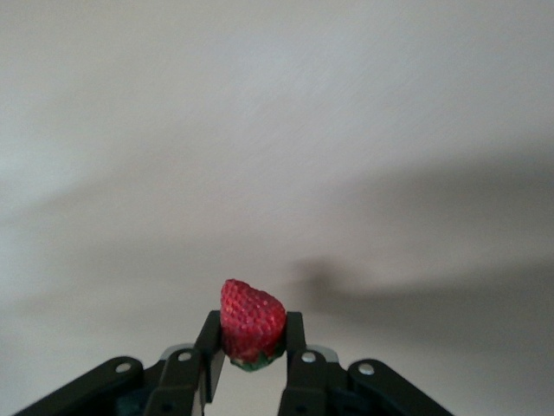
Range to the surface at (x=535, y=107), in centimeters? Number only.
14.5
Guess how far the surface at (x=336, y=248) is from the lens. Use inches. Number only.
7.5
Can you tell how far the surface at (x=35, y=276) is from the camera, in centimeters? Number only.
29.5
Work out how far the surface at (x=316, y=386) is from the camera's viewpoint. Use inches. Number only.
4.0
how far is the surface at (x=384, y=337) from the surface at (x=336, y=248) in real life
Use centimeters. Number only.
5.8
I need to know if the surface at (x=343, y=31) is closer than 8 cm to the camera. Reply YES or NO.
NO
